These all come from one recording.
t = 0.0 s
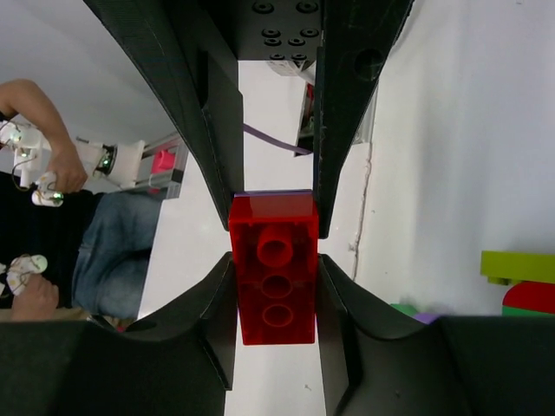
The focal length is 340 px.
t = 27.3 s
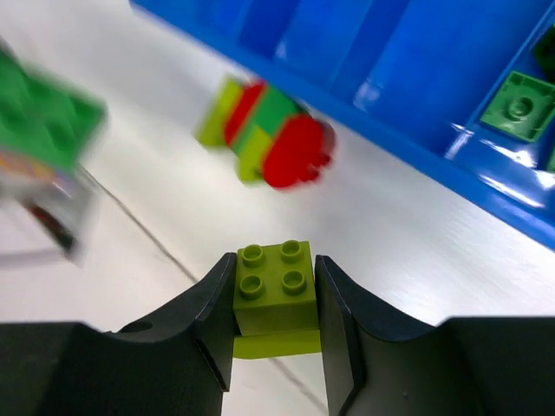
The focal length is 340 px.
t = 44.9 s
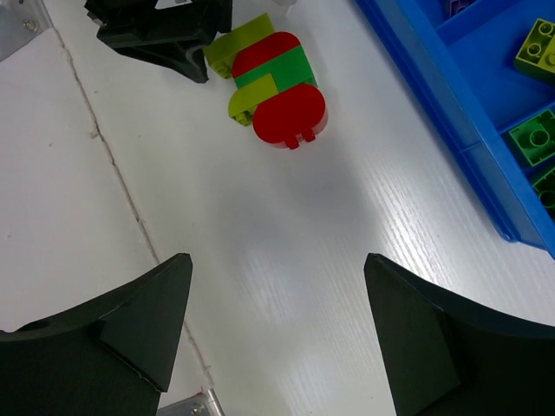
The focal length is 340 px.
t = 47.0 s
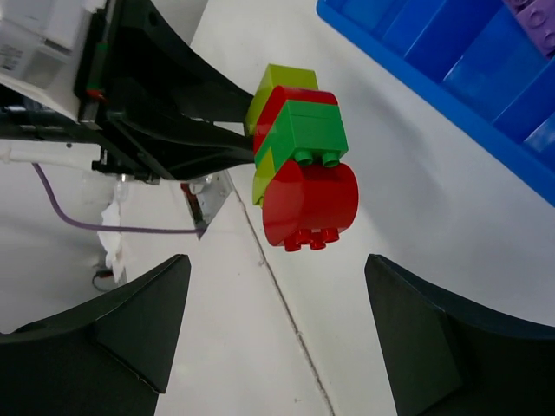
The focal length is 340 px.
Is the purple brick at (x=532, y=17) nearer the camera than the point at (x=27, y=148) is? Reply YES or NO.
YES
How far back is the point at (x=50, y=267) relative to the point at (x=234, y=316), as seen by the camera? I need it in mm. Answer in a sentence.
The gap is 725 millimetres.
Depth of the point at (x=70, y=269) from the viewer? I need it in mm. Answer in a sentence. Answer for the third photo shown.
It's 361 millimetres away.
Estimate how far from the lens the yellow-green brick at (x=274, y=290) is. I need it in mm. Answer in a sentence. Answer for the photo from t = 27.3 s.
It's about 127 millimetres away.
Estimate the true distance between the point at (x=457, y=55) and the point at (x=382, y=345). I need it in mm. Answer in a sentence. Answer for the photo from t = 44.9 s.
They're about 255 millimetres apart.
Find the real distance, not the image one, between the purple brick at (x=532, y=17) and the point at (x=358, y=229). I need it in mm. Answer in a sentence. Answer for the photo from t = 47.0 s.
It's about 205 millimetres.
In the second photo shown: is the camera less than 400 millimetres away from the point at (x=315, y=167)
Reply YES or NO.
YES
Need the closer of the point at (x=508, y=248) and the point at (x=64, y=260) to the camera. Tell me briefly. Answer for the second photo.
The point at (x=508, y=248), it seems.
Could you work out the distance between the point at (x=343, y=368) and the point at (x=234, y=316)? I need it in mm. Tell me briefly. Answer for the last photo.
Around 197 millimetres.
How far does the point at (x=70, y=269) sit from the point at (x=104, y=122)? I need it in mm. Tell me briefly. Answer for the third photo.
~160 millimetres
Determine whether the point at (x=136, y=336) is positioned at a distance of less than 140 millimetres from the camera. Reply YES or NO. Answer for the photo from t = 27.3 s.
YES
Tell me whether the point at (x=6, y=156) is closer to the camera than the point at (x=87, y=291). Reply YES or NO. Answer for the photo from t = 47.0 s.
YES
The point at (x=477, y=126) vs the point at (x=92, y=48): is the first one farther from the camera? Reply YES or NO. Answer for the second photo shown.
NO
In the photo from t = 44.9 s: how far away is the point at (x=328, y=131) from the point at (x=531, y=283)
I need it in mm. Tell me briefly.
Around 210 millimetres.
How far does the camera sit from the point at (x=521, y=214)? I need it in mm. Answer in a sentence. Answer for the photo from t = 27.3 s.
It's 155 millimetres away.
